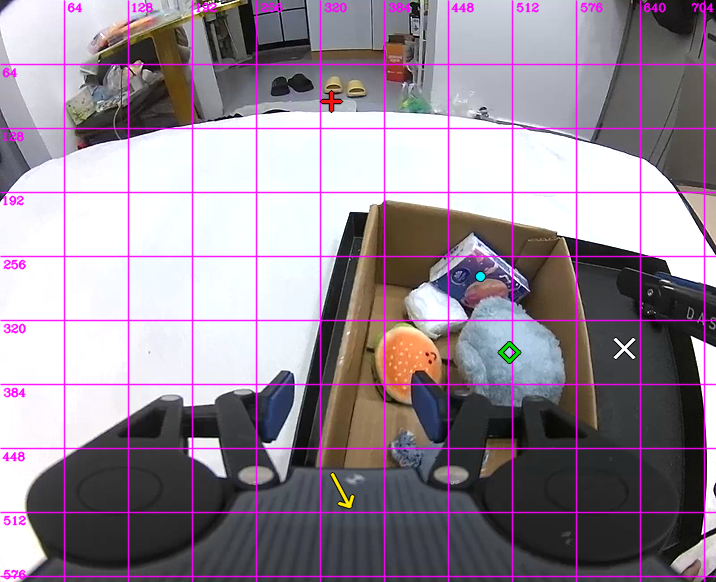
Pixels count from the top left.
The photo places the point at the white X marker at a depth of 26 centimetres.
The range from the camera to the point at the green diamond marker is 19 centimetres.
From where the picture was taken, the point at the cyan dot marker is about 25 centimetres away.
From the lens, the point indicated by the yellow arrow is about 5 centimetres away.
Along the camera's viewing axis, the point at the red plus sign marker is 158 centimetres out.
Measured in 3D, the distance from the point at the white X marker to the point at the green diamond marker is 21 centimetres.
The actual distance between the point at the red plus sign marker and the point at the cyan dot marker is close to 170 centimetres.
